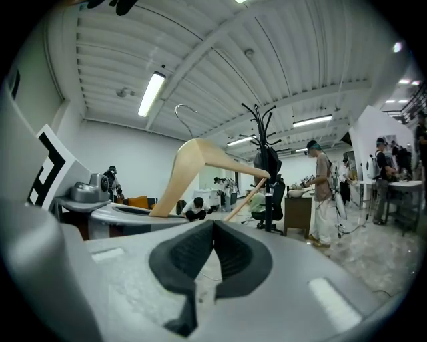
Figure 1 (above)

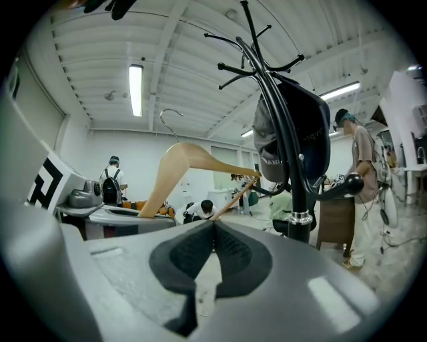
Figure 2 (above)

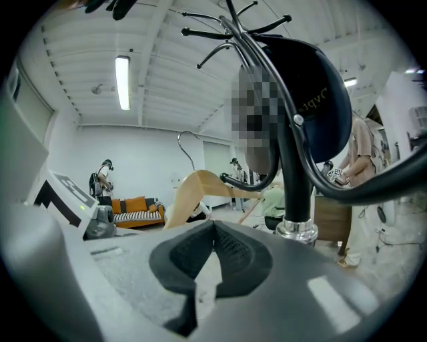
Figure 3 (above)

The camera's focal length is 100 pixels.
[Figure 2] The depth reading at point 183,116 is 2.6 meters.
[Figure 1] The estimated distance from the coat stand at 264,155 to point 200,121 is 2.8 meters.
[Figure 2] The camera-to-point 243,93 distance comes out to 1.9 meters.
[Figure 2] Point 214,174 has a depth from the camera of 3.7 meters.
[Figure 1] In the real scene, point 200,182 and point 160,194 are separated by 1.7 meters, point to point.
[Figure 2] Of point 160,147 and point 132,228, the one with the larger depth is point 160,147.
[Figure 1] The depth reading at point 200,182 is 4.1 meters.
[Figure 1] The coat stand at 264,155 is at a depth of 0.7 meters.
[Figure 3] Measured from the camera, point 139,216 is 1.9 meters away.
